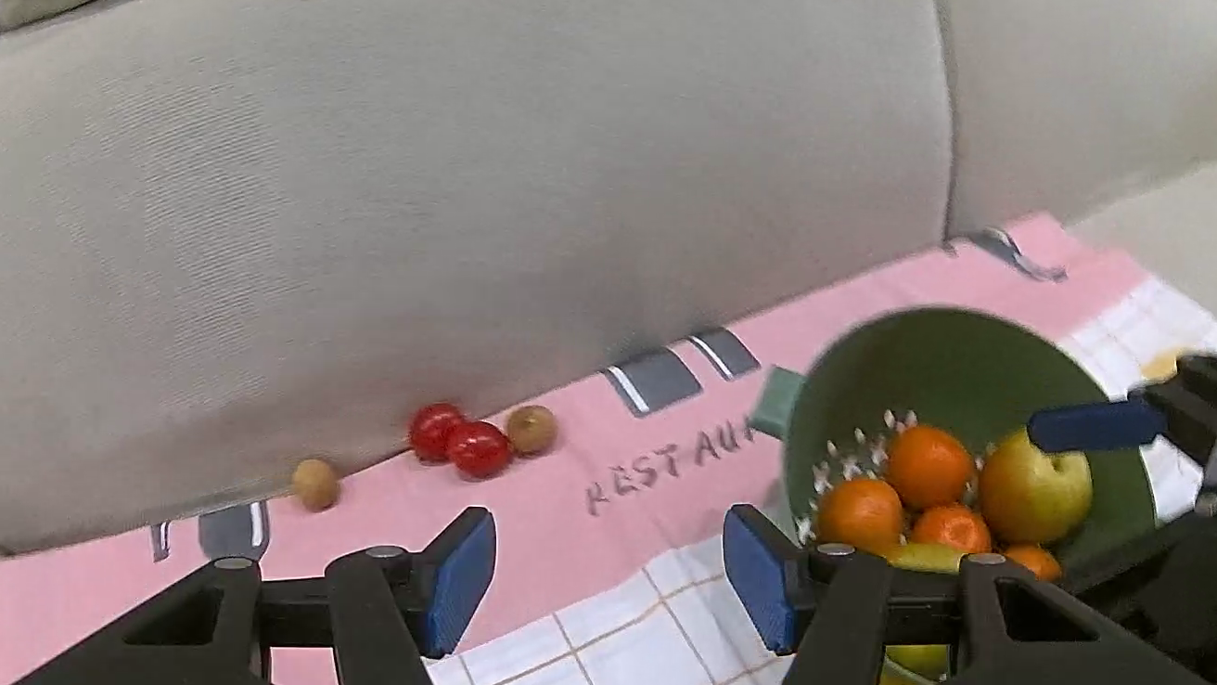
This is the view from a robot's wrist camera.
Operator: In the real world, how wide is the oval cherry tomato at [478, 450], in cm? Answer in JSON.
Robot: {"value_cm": 3.3}
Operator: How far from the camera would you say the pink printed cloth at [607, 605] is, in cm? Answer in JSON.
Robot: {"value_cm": 30.3}
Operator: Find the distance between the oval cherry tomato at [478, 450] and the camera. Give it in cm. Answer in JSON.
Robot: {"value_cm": 35.5}
